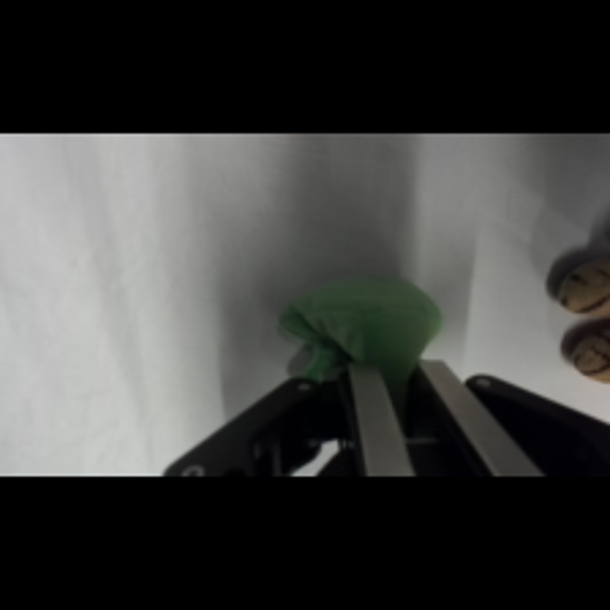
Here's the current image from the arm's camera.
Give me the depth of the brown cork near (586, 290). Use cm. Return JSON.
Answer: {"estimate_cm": 15.7}
